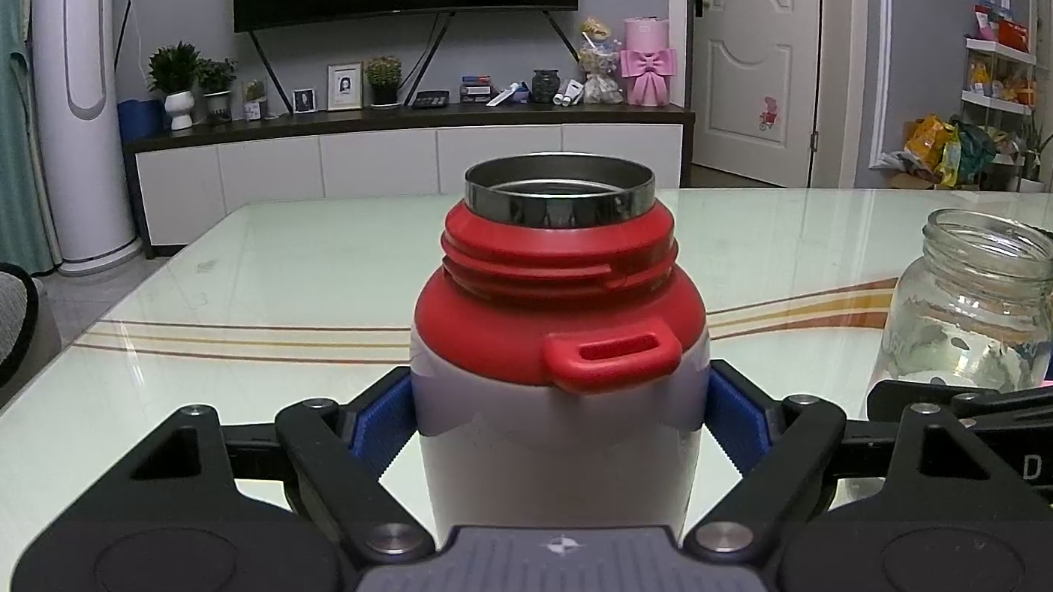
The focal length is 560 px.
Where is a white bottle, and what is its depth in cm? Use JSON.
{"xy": [561, 444], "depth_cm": 11.0}
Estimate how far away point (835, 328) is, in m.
0.342
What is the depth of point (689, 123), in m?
1.653
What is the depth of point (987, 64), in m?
1.891
